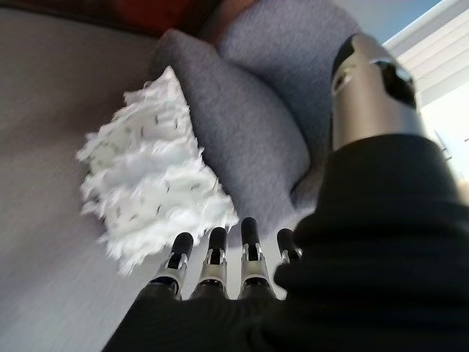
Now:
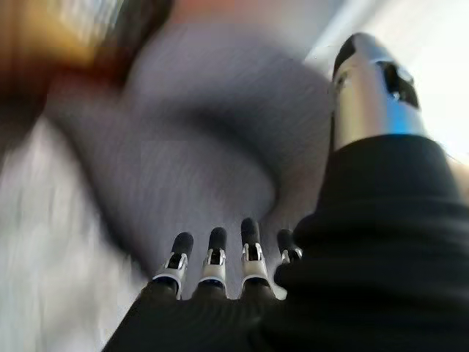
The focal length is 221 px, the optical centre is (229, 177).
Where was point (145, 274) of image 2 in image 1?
[224, 191]
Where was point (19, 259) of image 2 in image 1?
[156, 157]
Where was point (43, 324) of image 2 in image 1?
[166, 201]
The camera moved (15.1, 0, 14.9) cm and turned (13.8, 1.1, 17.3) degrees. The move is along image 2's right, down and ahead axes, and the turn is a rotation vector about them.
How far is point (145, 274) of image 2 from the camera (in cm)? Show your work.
Same point in image 1: (224, 191)
Lens distortion: small
With the camera's turn undone = (224, 191) rotated by (-13.8, -1.1, -17.3) degrees = (232, 247)
Disparity in x = 232 - 145 = 87 px
Pixels from centre = 232 - 229 = 3 px
Depth = (focal length * move right - pixels from centre * move ahead) / disparity = (221 * 15.1 - 3 * 14.9) / 87 = (3337.1 - 44.7) / 87 = 3292.4 / 87 = 37.8 cm
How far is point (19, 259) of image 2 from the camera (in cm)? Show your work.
Same point in image 1: (156, 157)
Lens distortion: small
With the camera's turn undone = (156, 157) rotated by (-13.8, -1.1, -17.3) degrees = (155, 234)
Disparity in x = 155 - 19 = 136 px
Pixels from centre = 155 - 229 = -74 px
Depth = (focal length * move right - pixels from centre * move ahead) / disparity = (221 * 15.1 - (-74) * 14.9) / 136 = (3337.1 - (-1102.6)) / 136 = 4439.7 / 136 = 32.6 cm
